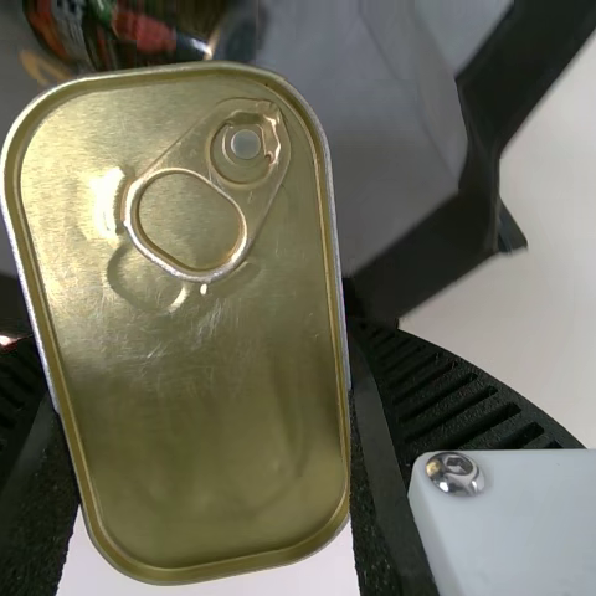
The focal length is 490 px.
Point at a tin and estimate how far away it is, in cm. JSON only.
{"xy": [219, 447], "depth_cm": 9.0}
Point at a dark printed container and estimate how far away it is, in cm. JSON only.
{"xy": [145, 25], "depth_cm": 24.3}
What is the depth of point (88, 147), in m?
0.08
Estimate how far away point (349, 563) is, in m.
0.23
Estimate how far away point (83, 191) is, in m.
0.08
